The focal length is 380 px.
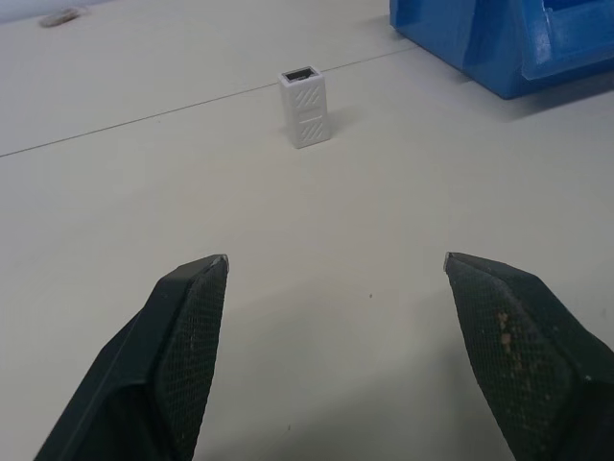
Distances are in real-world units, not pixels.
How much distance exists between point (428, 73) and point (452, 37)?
0.082 ft

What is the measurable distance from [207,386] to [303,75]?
0.163m

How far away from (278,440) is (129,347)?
0.183 feet

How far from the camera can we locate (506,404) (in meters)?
0.072

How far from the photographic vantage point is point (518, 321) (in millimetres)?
68

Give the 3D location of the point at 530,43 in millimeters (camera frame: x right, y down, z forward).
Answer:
(107, -90, 179)

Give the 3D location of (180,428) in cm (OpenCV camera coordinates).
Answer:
(-2.2, 3.5, 6.6)

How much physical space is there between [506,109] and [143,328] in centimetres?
21.6

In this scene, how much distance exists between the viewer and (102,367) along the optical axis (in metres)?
0.062

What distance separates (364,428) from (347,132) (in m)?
0.156

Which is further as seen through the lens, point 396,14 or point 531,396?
point 396,14

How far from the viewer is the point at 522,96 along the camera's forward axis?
0.706 ft

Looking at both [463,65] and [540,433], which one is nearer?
[540,433]

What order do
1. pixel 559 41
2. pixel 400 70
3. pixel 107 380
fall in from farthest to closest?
pixel 400 70, pixel 559 41, pixel 107 380

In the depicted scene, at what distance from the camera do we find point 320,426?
0.102 m

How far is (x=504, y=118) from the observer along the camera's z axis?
7.95 inches

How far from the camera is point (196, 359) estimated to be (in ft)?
0.245

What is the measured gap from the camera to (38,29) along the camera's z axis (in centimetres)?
48.3

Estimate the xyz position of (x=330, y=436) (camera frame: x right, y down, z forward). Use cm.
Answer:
(0.6, 5.5, 10.0)

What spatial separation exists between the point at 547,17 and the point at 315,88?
4.53 inches

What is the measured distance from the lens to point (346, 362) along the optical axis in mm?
114

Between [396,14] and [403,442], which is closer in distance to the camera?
[403,442]

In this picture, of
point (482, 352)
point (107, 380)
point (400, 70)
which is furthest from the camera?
point (400, 70)
